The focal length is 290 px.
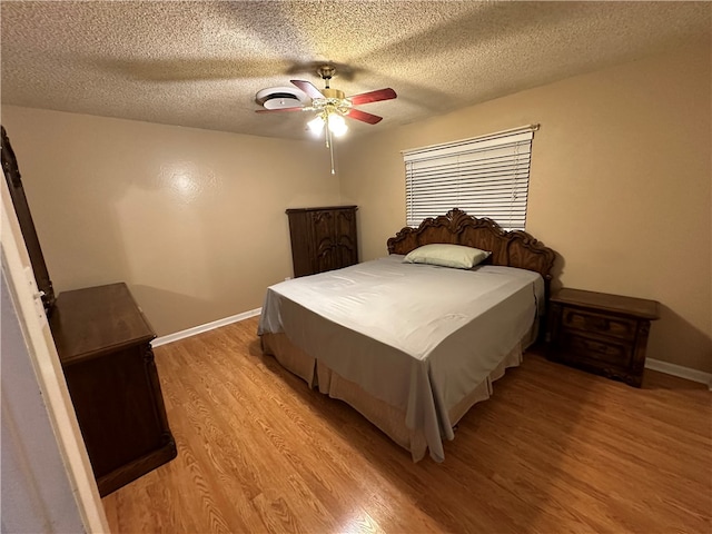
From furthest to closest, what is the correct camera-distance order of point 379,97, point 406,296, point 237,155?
point 237,155, point 406,296, point 379,97

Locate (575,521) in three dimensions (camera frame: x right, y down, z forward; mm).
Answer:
(974, 1127, 1286)

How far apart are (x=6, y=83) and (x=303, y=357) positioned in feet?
8.91

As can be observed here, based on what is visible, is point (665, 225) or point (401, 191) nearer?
point (665, 225)

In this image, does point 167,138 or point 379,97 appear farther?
point 167,138

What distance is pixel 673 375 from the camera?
7.24 feet

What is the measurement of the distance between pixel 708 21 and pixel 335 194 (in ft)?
12.4

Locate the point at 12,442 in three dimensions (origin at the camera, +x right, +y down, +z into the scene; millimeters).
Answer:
(-581, 297, 491)

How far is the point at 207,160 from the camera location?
10.7ft

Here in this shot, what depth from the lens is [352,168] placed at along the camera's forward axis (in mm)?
4375

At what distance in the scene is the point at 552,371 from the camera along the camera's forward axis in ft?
7.70

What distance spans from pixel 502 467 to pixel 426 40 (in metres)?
2.44

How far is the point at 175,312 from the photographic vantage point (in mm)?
3230

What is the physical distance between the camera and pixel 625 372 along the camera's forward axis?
2141 millimetres

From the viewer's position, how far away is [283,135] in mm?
3688

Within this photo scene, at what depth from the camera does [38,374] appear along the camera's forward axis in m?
0.53

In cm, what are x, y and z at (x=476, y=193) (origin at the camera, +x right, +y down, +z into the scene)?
(130, -80, 313)

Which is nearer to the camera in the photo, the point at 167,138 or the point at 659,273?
the point at 659,273

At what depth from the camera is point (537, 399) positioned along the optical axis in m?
2.02

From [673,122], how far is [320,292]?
280 centimetres

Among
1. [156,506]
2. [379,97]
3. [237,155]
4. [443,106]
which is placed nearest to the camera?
[156,506]

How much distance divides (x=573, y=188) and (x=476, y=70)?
130cm

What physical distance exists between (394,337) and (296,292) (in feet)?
3.68
